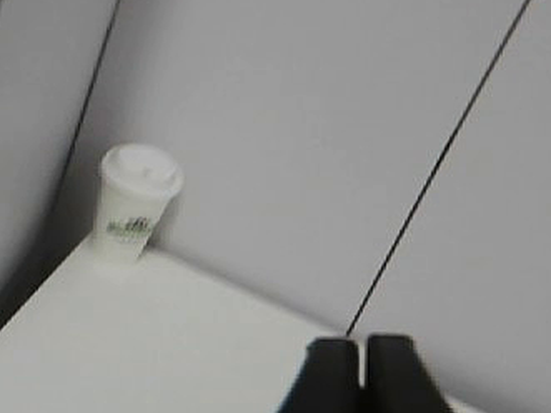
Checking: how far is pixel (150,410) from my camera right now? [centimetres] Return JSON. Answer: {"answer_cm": 71.0}
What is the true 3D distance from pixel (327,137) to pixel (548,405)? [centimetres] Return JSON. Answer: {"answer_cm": 39.5}
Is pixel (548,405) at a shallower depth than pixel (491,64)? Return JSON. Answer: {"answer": false}
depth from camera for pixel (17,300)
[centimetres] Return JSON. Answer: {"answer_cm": 84.7}
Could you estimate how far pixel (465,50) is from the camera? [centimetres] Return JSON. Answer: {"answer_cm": 68.5}
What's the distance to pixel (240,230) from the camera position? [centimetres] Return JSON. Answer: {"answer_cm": 82.6}
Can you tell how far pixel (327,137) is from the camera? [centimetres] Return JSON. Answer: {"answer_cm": 75.3}
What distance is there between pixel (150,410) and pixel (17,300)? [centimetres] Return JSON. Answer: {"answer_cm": 21.7}
